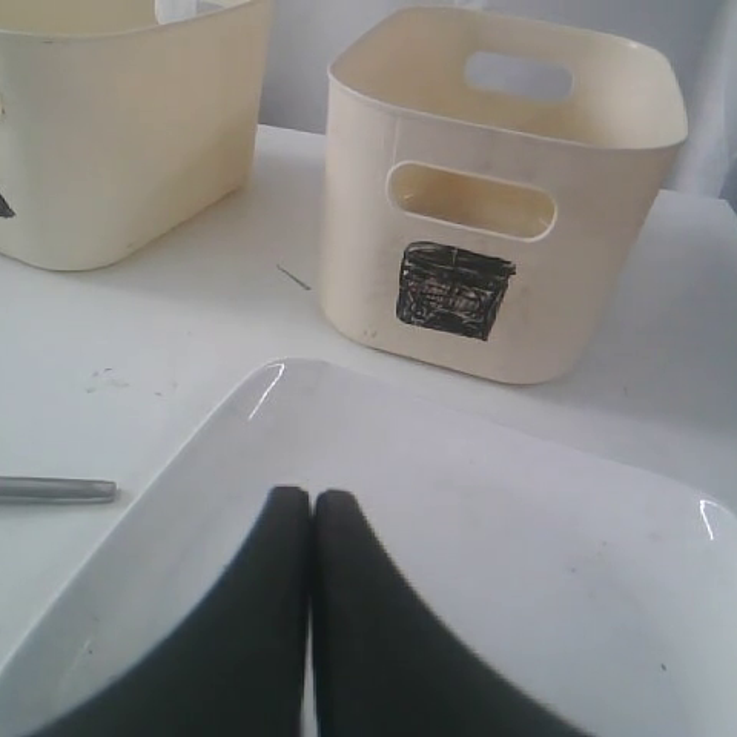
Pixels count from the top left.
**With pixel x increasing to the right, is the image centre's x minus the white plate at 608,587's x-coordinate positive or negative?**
Negative.

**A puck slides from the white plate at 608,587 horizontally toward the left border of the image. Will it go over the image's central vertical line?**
Yes.

